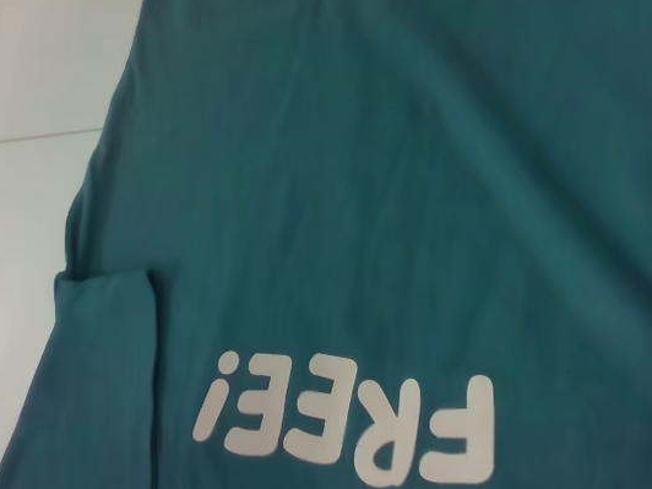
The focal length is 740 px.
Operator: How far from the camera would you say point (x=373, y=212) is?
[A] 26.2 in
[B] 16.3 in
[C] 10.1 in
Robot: B
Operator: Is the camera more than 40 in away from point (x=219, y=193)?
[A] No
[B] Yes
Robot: A
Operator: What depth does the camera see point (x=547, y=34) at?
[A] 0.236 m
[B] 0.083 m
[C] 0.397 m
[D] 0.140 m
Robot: C
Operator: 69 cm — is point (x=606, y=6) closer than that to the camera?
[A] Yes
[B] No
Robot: A
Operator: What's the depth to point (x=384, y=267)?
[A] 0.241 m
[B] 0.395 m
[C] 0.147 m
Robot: B
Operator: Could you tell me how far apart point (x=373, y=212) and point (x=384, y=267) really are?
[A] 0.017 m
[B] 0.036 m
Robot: B
